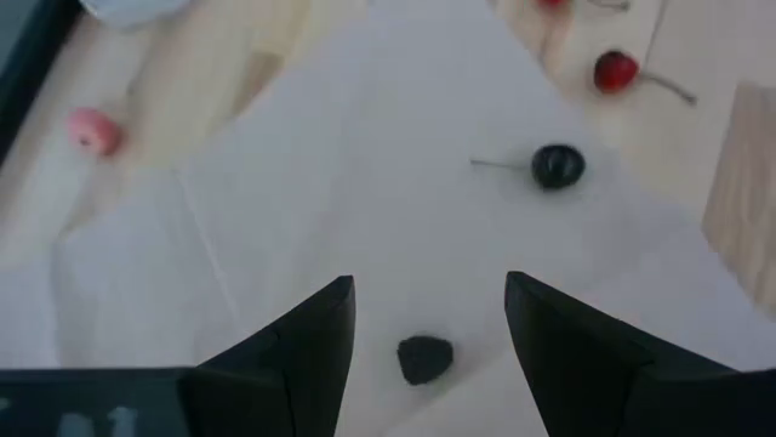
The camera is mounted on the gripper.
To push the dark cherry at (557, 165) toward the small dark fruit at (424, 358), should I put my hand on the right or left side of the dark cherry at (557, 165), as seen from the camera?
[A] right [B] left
[A]
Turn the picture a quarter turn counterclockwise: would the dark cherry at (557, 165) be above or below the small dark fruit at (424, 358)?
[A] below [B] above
[B]
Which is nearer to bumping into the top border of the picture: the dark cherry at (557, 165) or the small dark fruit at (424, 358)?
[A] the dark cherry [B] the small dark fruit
[A]
